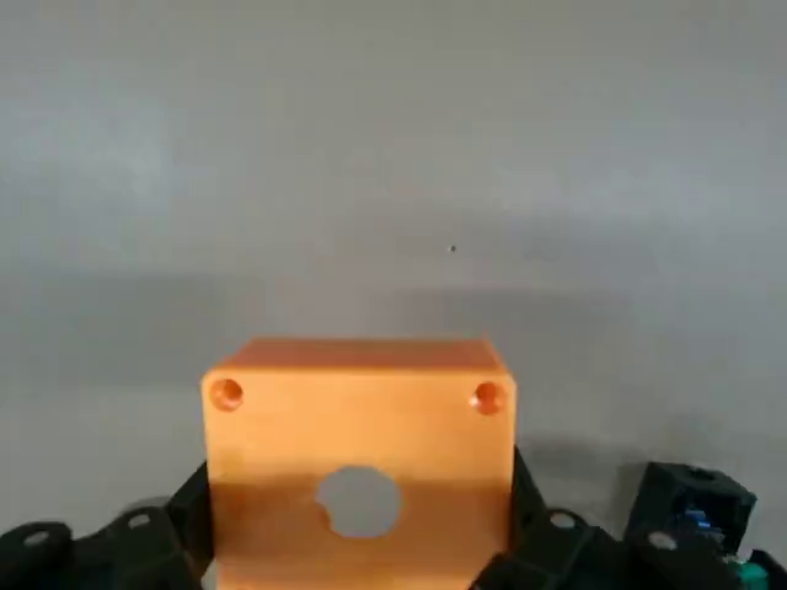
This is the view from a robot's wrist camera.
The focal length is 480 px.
The box seen at 358,412 lies roughly 0.048 m from the fingertips.
